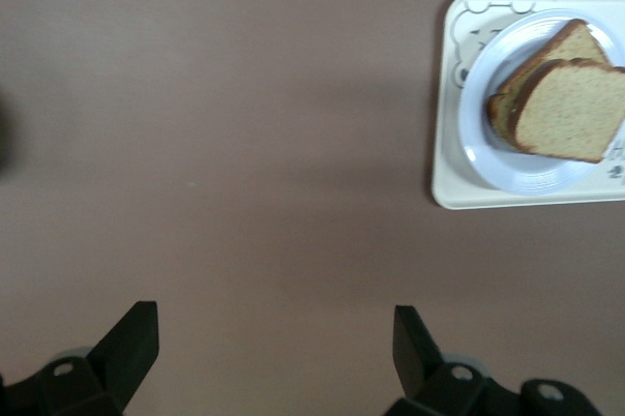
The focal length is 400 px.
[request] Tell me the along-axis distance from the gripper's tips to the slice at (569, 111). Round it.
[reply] 29 centimetres
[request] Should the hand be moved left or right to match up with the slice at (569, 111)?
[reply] right
